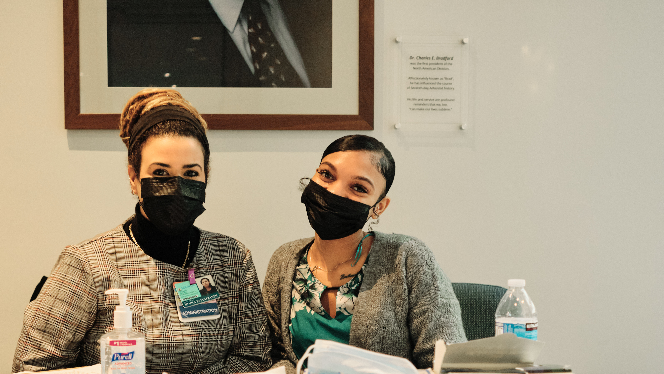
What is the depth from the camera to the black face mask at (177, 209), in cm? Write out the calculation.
Opposite edges: (140, 205), (203, 205)
Actual size across the view ≈ 13.0 cm
Size in the image = 203 - 140 = 63 px
Focal length ≈ 990 px
Distance = focal length · actual size / size in the image = 990 · 13.0 / 63 = 204.3 cm
